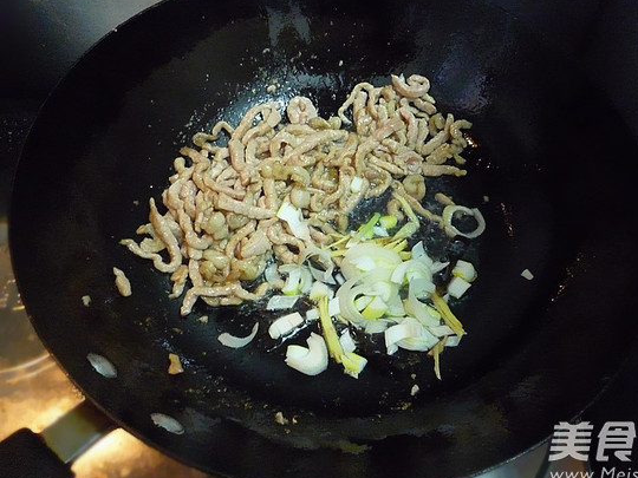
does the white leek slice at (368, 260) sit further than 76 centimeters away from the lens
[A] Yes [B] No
B
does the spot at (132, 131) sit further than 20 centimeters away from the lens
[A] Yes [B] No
A
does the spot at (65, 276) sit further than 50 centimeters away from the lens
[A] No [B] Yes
A
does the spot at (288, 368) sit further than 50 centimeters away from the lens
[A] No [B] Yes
A
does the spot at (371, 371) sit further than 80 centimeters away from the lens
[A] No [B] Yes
A
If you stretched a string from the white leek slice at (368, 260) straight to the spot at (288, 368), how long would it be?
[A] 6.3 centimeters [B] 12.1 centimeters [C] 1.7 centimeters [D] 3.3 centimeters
A
